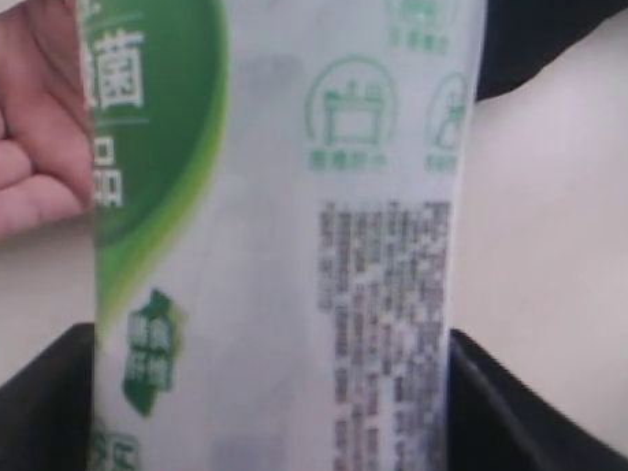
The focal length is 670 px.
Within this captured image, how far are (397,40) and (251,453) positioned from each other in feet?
0.172

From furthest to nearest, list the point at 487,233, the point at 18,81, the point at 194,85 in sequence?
1. the point at 487,233
2. the point at 18,81
3. the point at 194,85

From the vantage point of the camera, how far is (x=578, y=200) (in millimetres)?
410

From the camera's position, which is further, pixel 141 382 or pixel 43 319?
pixel 43 319

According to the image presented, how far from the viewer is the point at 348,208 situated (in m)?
0.081

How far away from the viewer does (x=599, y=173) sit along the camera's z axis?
1.379 feet

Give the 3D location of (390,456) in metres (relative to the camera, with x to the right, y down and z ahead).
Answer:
(0.009, 0.027, 0.087)

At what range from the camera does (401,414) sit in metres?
0.088

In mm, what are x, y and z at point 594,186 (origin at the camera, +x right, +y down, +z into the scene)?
(167, -30, 417)

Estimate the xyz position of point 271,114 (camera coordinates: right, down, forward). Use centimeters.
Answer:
(-0.5, -1.4, 7.8)

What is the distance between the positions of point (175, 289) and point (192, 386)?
1.2 centimetres

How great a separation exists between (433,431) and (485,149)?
314 millimetres

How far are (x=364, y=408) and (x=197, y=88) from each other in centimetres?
4.4

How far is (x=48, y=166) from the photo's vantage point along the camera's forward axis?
9.18 inches

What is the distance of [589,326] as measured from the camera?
399 mm

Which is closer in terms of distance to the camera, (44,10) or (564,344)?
(44,10)

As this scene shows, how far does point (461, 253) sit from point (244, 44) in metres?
0.307

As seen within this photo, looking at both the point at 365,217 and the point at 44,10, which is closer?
the point at 365,217

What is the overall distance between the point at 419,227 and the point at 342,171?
0.014 m

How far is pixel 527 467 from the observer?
0.081 metres

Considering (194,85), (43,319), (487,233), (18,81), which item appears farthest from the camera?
(487,233)

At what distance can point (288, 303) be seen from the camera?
80 mm

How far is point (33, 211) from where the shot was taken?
8.96 inches
